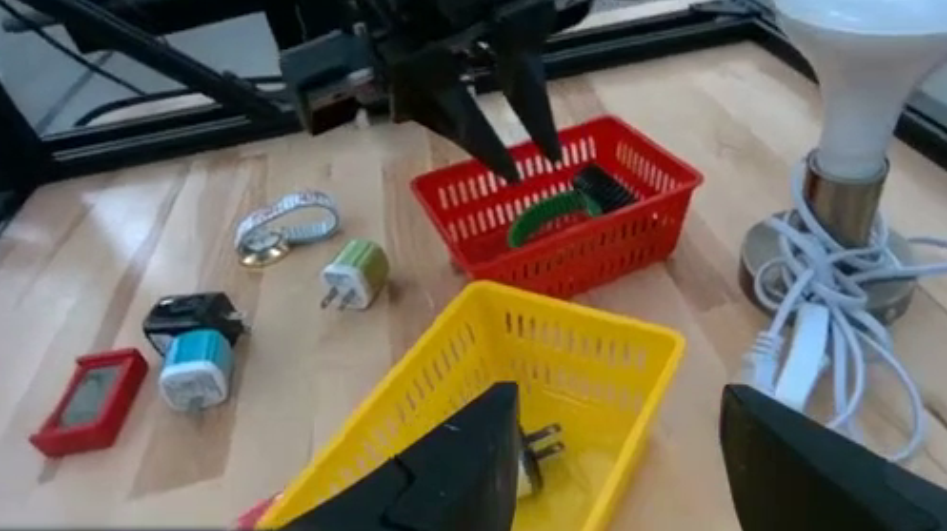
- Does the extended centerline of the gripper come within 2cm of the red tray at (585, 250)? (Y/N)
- N
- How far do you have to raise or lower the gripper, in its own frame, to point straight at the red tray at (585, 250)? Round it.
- 4cm down
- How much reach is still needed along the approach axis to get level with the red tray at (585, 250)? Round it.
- 25cm
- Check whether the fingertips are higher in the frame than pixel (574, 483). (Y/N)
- Y
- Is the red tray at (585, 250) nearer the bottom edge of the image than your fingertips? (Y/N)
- N
